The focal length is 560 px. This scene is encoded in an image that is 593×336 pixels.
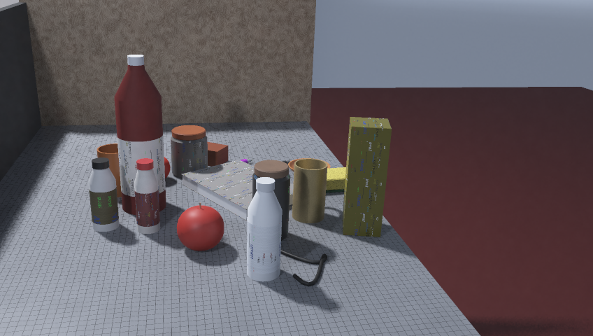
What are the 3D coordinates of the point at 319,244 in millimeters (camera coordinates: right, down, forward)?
(42, 142, 1036)

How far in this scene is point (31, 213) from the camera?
3.642 feet

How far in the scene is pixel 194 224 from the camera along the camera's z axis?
955 mm

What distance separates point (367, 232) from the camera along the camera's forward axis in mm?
1071

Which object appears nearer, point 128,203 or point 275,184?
point 275,184

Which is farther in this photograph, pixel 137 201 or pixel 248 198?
pixel 248 198

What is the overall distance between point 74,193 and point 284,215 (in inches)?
19.53

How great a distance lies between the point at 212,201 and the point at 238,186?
2.56 inches

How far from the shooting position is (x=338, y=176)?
127.9 cm

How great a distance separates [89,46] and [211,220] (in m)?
0.898

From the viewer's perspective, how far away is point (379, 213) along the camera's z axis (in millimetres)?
1056

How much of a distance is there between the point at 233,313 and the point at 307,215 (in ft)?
1.088

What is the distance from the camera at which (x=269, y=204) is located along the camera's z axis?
87.3cm

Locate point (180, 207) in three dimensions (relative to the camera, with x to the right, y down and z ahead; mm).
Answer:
(-241, 82, 1163)

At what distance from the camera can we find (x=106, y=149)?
1.216 metres

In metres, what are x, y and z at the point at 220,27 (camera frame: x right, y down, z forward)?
(-0.226, -0.418, 1.664)

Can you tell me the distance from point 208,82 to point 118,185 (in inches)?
24.11

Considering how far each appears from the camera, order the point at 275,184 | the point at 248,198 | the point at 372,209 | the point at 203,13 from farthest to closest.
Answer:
the point at 203,13
the point at 248,198
the point at 372,209
the point at 275,184

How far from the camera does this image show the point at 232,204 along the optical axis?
114.4cm

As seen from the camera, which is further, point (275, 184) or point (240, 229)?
point (240, 229)

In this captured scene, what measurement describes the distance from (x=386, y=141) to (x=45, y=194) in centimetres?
73.4

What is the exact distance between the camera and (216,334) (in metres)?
0.779

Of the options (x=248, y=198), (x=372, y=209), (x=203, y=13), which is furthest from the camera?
(x=203, y=13)
